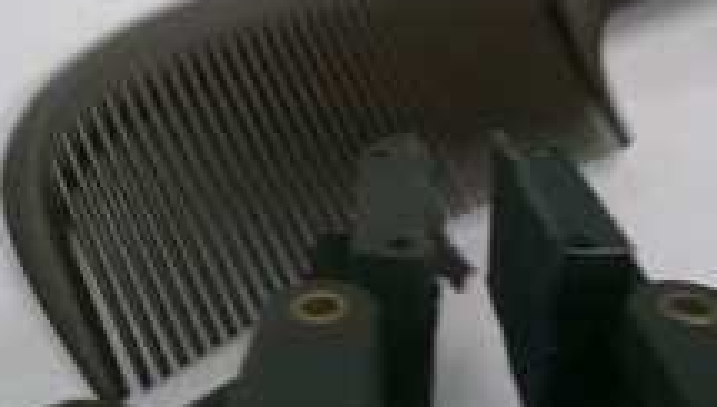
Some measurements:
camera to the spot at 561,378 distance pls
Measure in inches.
3.1 inches

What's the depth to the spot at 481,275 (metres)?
0.116 metres

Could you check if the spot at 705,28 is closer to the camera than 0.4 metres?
yes

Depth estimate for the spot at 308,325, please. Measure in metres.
0.068 metres

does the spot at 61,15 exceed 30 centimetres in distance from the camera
no

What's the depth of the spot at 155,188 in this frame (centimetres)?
11.2 centimetres

